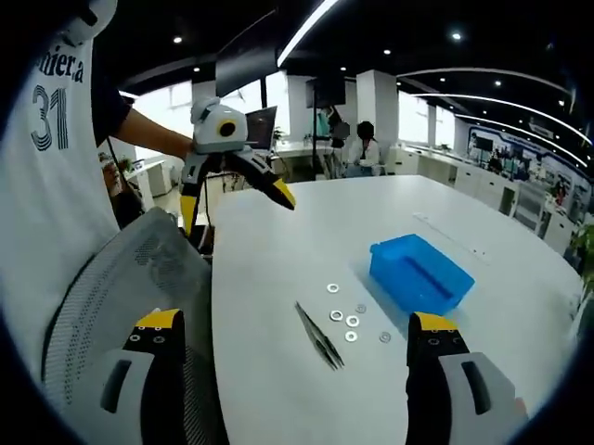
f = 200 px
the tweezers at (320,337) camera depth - 0.2 m
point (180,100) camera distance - 3.1 m
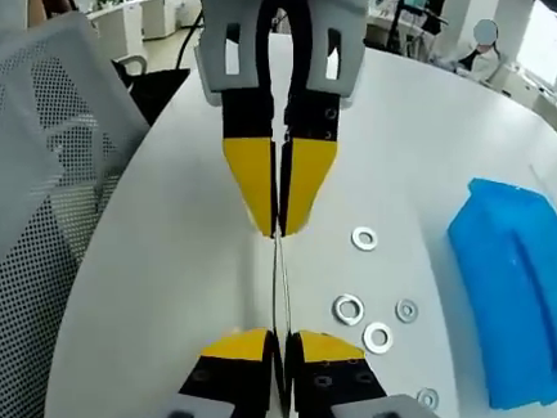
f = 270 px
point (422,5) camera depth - 1.3 m
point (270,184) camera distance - 0.1 m
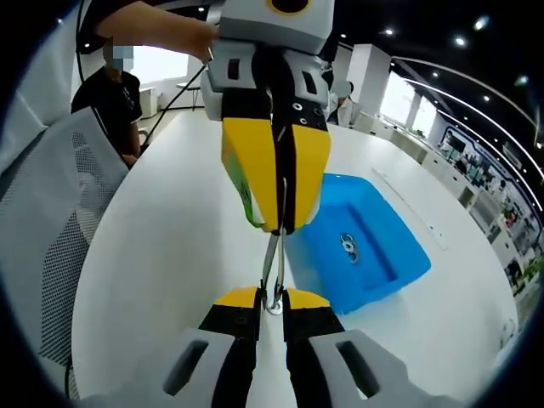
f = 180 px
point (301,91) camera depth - 0.1 m
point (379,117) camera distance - 2.8 m
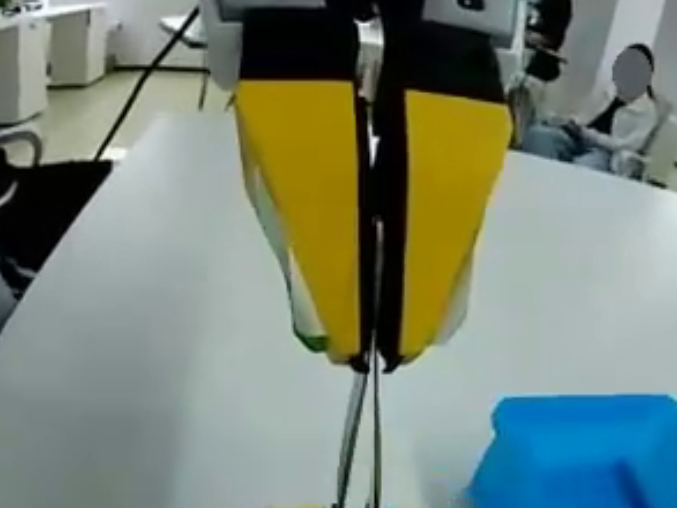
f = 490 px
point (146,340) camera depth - 0.3 m
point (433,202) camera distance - 0.1 m
